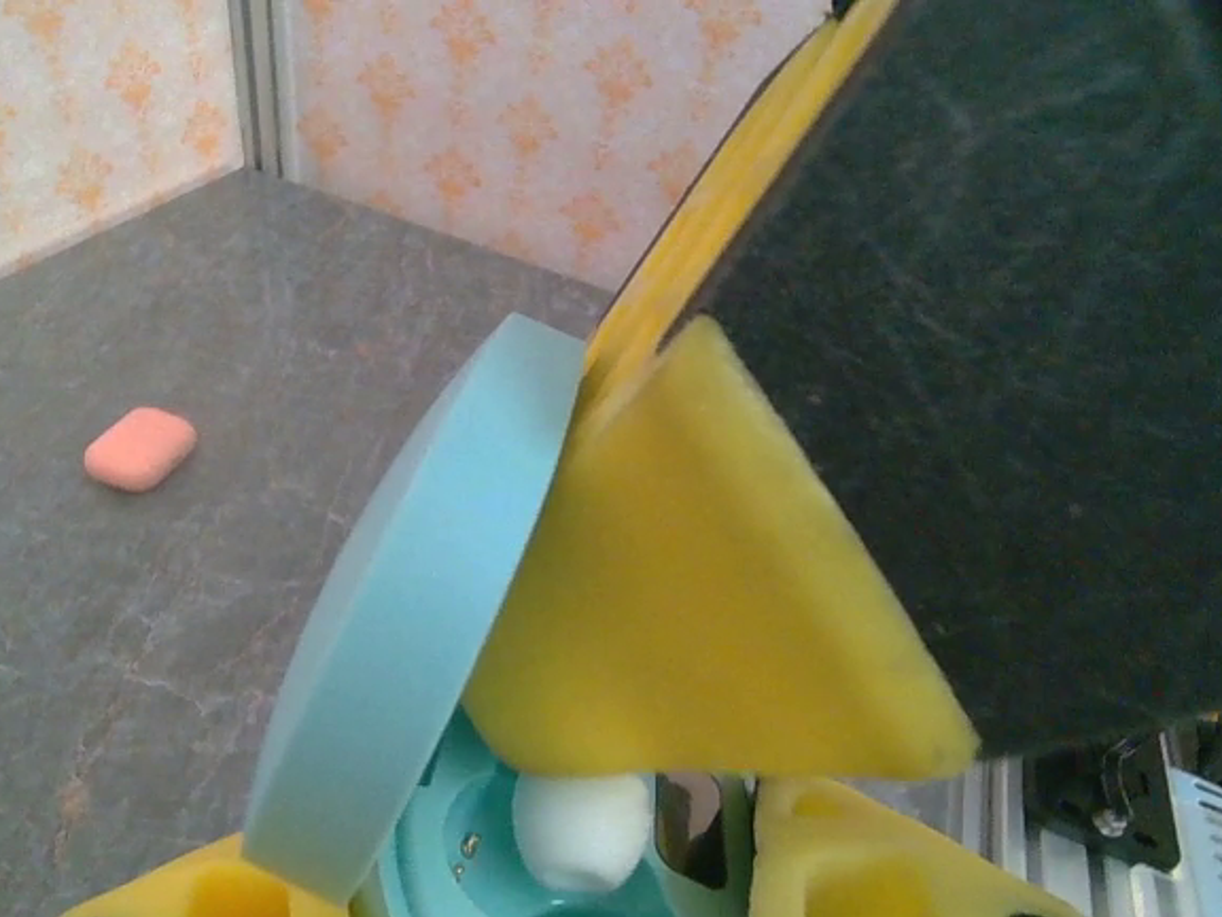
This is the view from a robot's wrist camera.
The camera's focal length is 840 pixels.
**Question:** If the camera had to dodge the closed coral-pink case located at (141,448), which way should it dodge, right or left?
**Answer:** right

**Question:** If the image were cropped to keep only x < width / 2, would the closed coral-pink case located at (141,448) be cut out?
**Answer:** no

